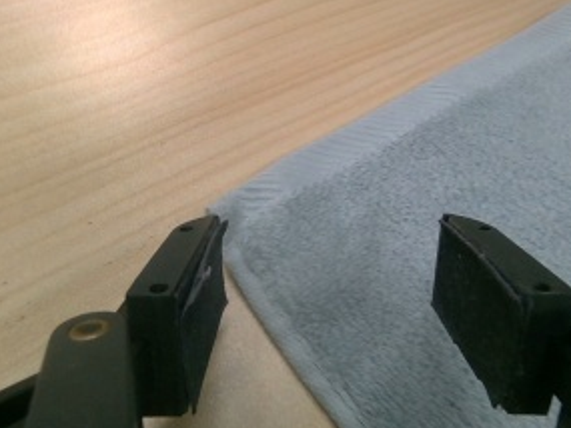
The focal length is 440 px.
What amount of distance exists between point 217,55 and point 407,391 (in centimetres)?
13.9

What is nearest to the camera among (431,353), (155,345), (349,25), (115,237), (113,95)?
(155,345)

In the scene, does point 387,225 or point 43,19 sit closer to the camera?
point 387,225

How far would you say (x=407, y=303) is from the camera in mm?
122

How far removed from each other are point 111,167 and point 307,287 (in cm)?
7.2

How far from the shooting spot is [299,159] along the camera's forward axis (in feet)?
0.50

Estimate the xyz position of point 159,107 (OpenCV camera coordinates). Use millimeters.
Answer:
(-45, -38, 155)

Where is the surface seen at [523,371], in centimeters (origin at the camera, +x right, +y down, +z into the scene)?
(3.9, 2.6, 7.0)

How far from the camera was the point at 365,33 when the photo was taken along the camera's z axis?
0.654 ft

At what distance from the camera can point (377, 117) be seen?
17.1 centimetres

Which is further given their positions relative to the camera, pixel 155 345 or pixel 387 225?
pixel 387 225

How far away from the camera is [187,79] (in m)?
0.17

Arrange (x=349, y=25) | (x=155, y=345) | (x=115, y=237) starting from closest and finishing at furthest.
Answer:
(x=155, y=345)
(x=115, y=237)
(x=349, y=25)

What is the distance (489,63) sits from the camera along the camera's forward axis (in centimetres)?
20.4

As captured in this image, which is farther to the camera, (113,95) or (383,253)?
(113,95)

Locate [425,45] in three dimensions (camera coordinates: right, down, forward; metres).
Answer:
(0.065, -0.079, 0.203)

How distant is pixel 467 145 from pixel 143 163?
122 millimetres

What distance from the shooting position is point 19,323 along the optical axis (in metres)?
0.11

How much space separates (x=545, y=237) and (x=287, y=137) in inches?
3.89

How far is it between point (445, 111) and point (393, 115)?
0.98 inches

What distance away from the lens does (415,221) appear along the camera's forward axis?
0.14m

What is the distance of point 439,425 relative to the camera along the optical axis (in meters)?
0.11
